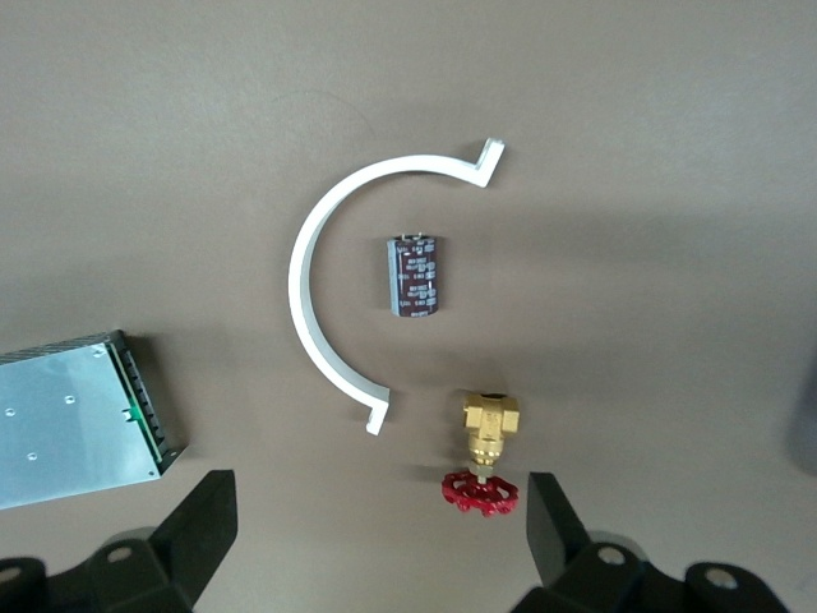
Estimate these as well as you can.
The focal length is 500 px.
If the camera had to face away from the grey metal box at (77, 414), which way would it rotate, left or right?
right
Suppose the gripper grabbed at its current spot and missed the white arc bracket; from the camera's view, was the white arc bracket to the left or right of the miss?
left
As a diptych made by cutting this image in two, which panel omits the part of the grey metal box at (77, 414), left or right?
right
